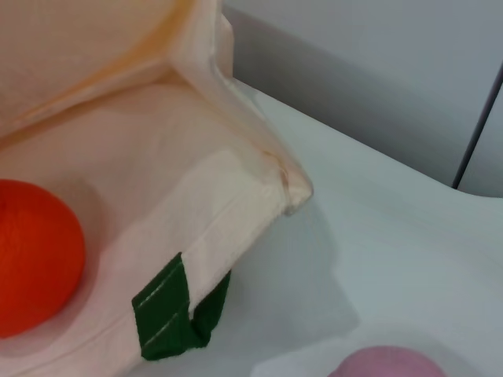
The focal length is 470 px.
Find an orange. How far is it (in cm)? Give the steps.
Pixel: (42, 247)
Edge pixels: (42, 189), (42, 322)
Size in pixels = 322 - 189 = 133 px
Real size ~ 7.2 cm
Distance = focal length * real size / size in pixels = 470 * 7.2 / 133 = 25.4 cm
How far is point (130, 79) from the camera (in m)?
0.321
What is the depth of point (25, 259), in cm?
24.0
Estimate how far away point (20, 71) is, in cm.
28.2
